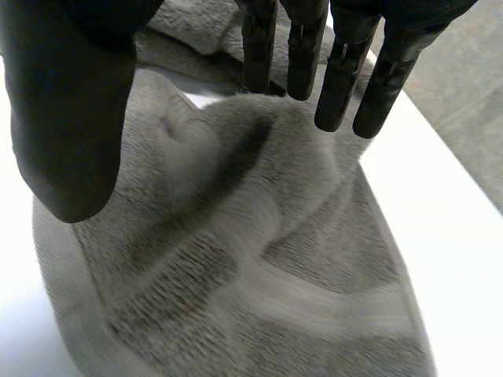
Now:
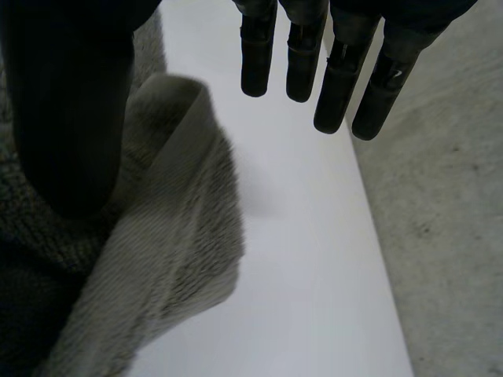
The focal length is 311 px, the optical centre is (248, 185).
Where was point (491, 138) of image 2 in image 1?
out of view
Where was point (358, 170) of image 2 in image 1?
[458, 160]
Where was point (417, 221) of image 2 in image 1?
out of view
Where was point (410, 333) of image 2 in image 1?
out of view
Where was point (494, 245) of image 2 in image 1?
out of view
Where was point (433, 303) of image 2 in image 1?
out of view
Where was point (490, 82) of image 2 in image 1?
out of view
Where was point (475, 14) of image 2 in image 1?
out of view
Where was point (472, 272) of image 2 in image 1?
out of view
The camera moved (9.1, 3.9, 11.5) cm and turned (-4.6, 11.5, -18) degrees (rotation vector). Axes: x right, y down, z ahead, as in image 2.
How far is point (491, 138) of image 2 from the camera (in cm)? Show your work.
In image 1: out of view, so can't triangulate
Depth by eye: about 45.5 cm
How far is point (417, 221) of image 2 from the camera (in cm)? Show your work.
In image 1: out of view, so can't triangulate
Depth by eye: about 50.1 cm
